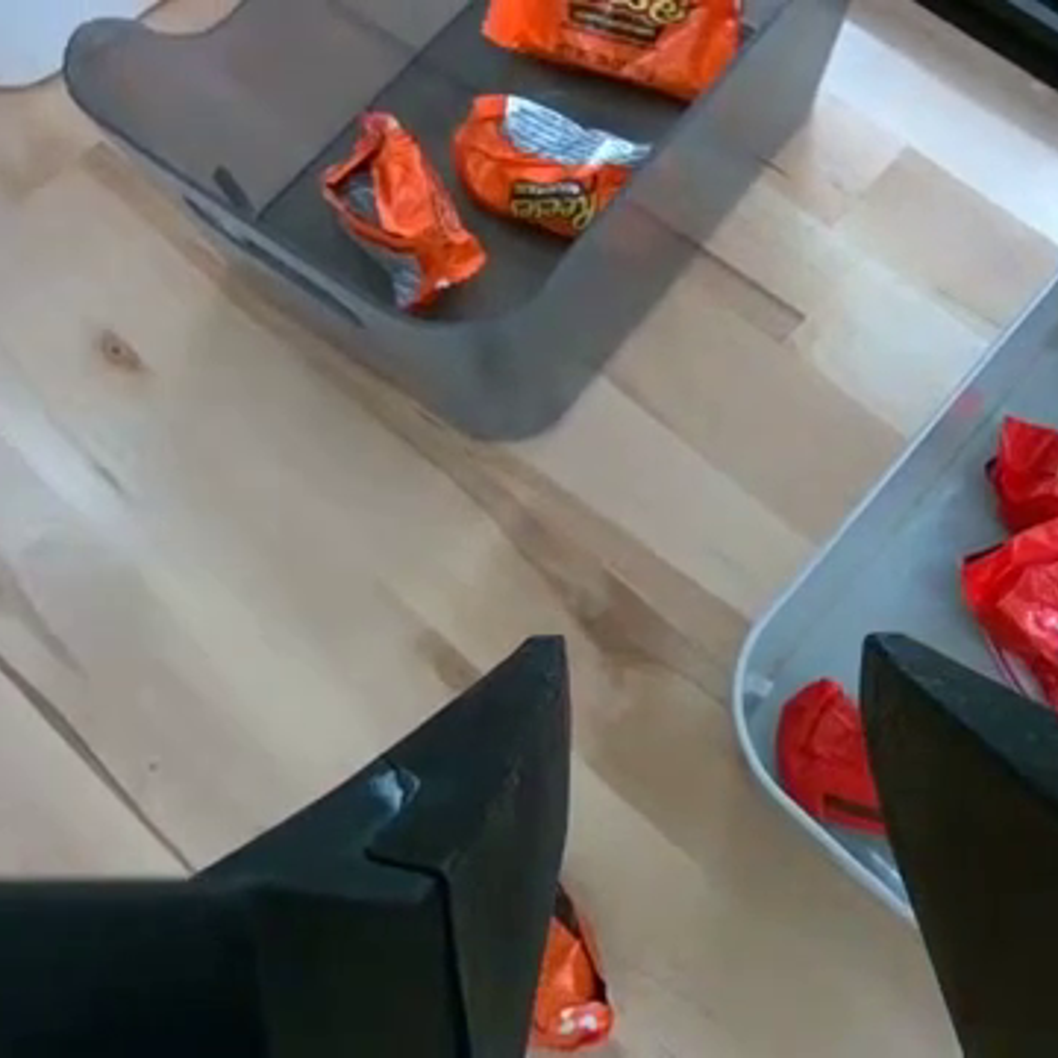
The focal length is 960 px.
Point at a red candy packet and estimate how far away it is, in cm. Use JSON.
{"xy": [827, 783], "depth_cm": 23.2}
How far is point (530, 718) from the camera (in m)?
0.081
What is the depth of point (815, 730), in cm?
23.6
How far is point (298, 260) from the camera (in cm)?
22.0
